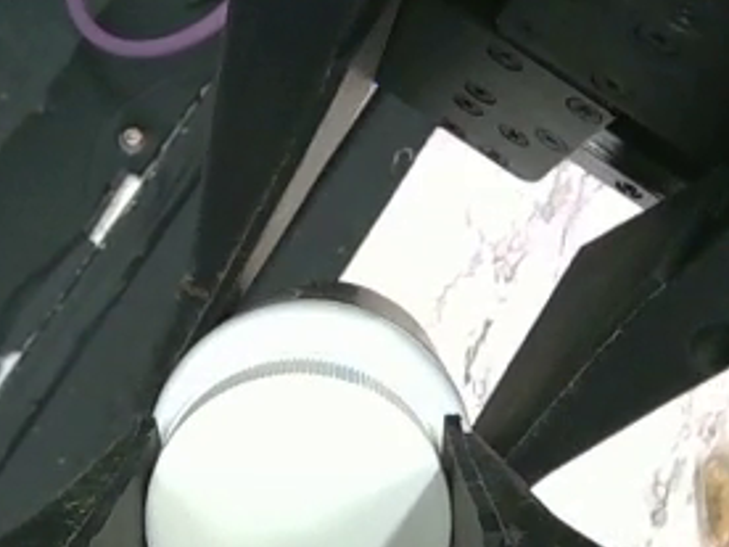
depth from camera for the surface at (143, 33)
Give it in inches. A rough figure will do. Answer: I'd say 19 inches.
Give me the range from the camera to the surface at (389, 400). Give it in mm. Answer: Roughly 129 millimeters.
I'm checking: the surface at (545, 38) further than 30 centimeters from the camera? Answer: no
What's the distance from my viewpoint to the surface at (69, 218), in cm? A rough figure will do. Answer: The depth is 46 centimeters.
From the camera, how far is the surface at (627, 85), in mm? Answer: Maybe 148 millimeters.
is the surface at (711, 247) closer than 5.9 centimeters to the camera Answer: no
